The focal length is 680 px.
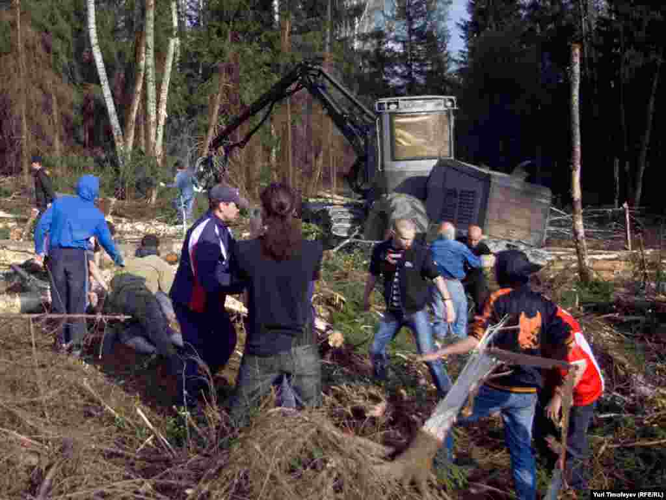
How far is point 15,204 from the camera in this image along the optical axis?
725 inches

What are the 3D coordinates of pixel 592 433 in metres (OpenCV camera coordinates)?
(1.83, 1.29, 4.80)

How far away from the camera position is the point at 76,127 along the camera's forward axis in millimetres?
25078

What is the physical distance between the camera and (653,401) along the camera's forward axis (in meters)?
4.99

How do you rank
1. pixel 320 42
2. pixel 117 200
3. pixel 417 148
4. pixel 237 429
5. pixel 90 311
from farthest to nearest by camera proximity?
1. pixel 320 42
2. pixel 117 200
3. pixel 417 148
4. pixel 90 311
5. pixel 237 429

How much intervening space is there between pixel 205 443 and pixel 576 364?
2.07 metres

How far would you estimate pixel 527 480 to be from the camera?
3.65m

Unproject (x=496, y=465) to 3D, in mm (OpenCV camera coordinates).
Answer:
(1068, 1404, 4457)

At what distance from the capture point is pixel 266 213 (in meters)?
3.69

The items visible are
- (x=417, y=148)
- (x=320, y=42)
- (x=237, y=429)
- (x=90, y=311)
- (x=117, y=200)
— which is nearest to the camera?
(x=237, y=429)

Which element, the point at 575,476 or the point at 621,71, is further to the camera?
the point at 621,71

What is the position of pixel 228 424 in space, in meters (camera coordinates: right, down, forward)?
(-0.59, 0.99, 3.88)

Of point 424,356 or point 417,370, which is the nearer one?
point 424,356

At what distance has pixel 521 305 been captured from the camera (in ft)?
12.1

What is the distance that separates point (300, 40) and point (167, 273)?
23.8 meters

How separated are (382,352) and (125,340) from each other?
2594mm

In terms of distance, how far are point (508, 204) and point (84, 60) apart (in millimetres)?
20321

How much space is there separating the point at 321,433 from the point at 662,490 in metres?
2.17

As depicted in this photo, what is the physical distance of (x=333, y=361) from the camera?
19.5ft

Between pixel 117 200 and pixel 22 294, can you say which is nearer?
pixel 22 294

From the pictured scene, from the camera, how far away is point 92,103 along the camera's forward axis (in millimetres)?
25141

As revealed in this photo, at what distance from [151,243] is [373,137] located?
26.0 ft

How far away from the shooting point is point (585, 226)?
611 inches
